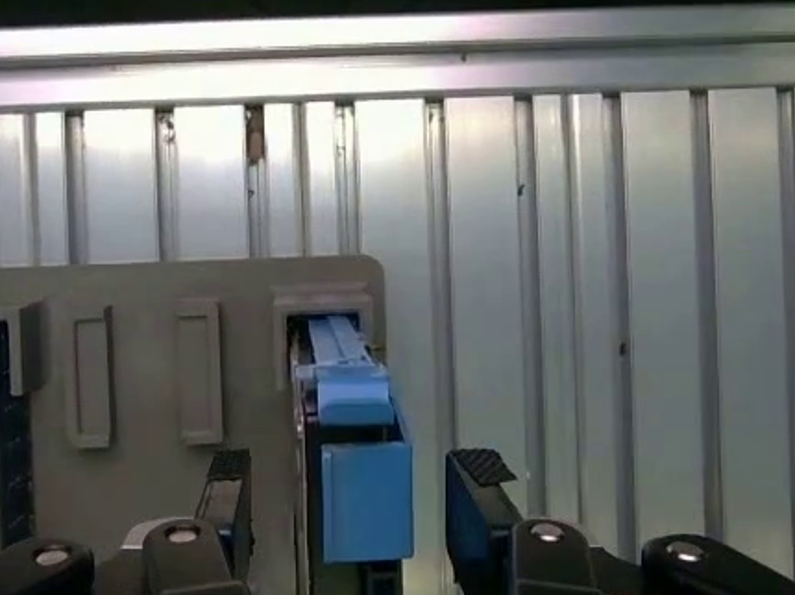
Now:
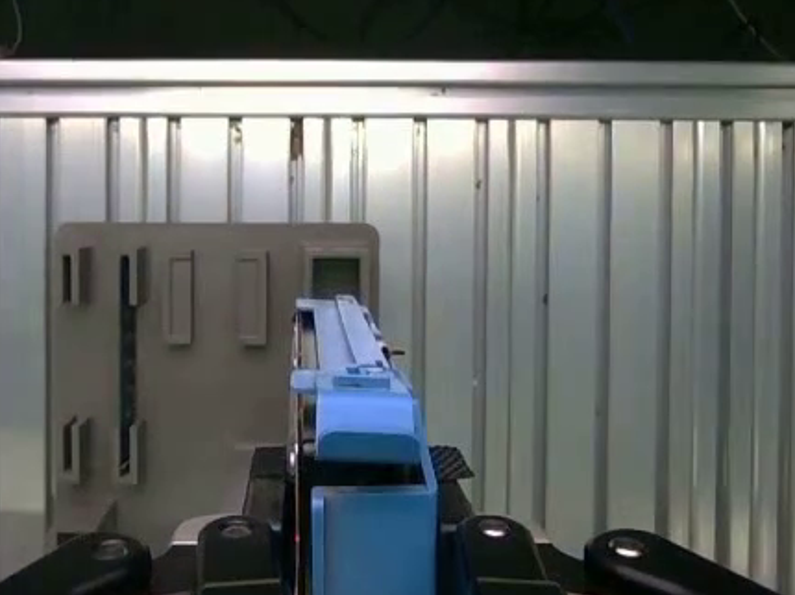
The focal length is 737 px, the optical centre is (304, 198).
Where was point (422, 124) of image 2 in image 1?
[437, 107]
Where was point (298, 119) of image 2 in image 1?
[256, 105]
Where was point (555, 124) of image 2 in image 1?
[627, 99]
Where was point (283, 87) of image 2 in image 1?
[233, 61]
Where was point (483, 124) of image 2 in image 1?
[525, 103]
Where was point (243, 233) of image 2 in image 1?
[182, 277]
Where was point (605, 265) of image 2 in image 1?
[708, 298]
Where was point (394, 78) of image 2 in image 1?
[394, 41]
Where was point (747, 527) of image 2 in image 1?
out of view
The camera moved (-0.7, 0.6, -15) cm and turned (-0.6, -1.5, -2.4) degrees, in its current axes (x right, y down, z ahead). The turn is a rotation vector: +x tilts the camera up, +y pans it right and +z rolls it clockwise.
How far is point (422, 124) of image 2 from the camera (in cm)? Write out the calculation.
Same point in image 1: (437, 107)
Lens distortion: small
With the camera's turn undone = (437, 107) rotated by (0.6, 1.5, 2.4) degrees = (461, 105)
Disparity in x = 461 - 422 = 39 px
Pixels from centre = 461 - 304 = 157 px
Depth = (focal length × move right - pixels from centre × move ahead) / disparity = (737 × (-0.7) - 157 × (-15)) / 39 = (-515.9 - (-2355)) / 39 = 1839.1 / 39 = 47.2 cm
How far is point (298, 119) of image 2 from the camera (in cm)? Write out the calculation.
Same point in image 1: (256, 105)
Lens distortion: small
With the camera's turn undone = (256, 105) rotated by (0.6, 1.5, 2.4) degrees = (279, 96)
Disparity in y = 96 - 119 = -23 px
Pixels from centre = 96 - 198 = -102 px
Depth = (focal length × move down - pixels from centre × move ahead) / disparity = (737 × 0.6 - (-102) × (-15)) / (-23) = (442.2 - 1530) / (-23) = -1087.8 / (-23) = 47.3 cm
